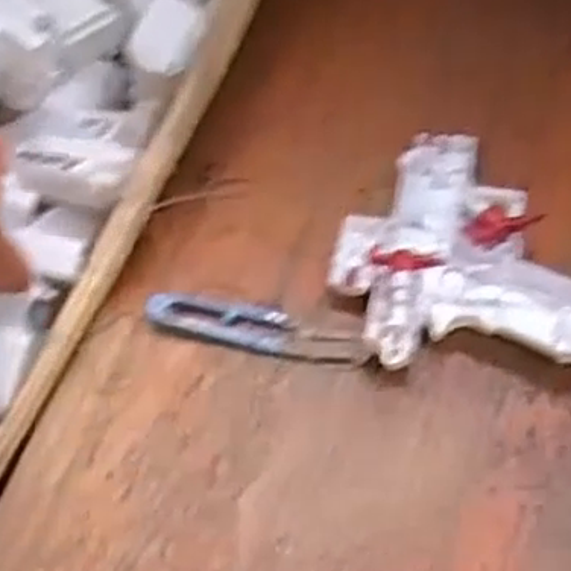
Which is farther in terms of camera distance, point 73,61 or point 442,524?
point 73,61

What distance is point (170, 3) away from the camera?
562mm

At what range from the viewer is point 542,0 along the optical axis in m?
0.639

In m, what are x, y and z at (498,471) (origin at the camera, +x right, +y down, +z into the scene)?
(0.097, 0.084, 0.455)

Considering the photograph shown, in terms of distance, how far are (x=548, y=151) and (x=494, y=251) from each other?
0.106 m

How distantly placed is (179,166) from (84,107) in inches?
4.13

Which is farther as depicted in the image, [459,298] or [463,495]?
[459,298]

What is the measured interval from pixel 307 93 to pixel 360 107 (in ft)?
0.108

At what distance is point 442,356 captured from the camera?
0.490 m

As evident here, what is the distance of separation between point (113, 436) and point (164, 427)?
0.024 m

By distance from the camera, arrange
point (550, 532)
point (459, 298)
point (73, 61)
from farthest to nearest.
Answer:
point (73, 61), point (459, 298), point (550, 532)

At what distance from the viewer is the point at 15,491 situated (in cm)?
44.8

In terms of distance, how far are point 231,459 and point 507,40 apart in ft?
1.083

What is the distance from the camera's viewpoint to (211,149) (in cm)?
56.2

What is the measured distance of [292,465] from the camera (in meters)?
0.457

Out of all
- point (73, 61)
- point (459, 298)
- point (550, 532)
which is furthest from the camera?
point (73, 61)

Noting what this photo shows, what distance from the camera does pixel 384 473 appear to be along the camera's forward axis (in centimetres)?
45.4

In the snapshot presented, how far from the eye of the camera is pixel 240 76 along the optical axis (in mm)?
592

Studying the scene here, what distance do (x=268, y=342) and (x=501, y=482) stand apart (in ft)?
0.421

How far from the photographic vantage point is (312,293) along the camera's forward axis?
1.661 ft

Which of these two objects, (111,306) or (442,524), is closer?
(442,524)

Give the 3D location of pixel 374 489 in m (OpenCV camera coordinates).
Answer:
(0.040, 0.092, 0.449)

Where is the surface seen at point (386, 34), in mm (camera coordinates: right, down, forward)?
(63, -158, 635)
